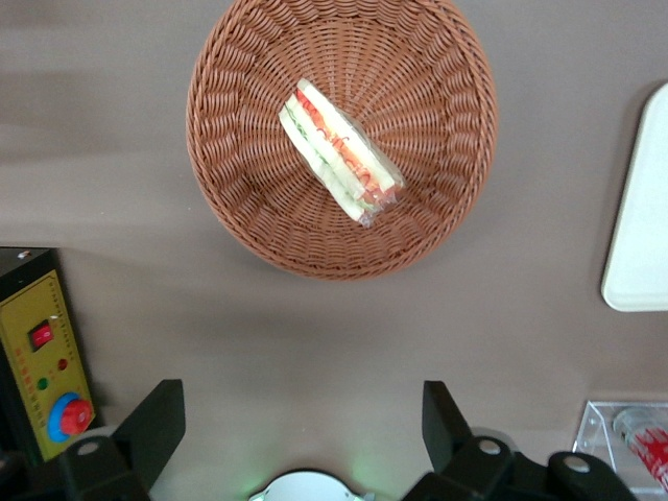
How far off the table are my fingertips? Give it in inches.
12.6 inches
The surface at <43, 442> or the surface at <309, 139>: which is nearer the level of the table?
The surface at <309, 139>
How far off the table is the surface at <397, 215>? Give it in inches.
0.7 inches
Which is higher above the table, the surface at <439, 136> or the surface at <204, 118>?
The surface at <204, 118>
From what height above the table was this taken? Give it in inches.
17.7 inches
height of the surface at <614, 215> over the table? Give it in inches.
0.0 inches
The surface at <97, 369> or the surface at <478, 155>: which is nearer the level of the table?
The surface at <97, 369>
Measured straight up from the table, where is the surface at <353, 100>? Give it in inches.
0.7 inches
